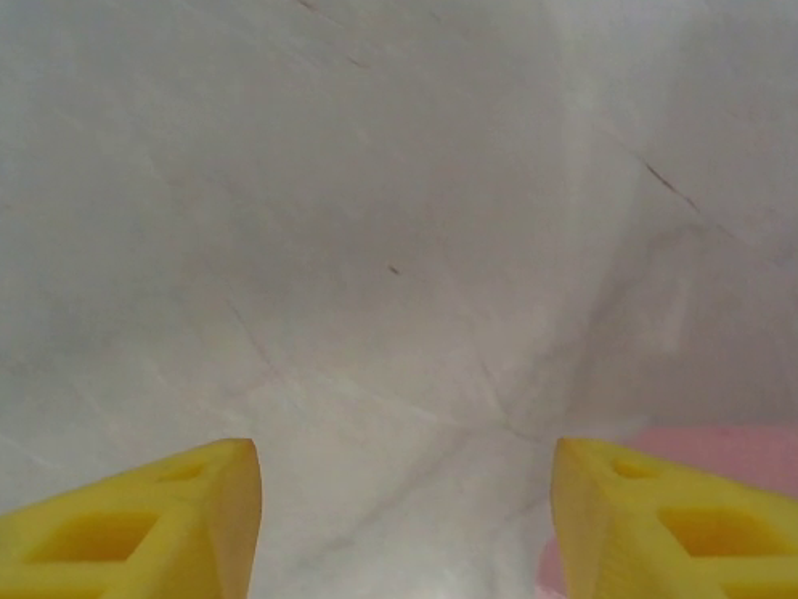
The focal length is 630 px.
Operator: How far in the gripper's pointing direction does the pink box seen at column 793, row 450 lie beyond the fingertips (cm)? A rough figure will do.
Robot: 6
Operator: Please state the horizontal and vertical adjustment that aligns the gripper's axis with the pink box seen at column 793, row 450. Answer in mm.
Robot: right 105, down 53
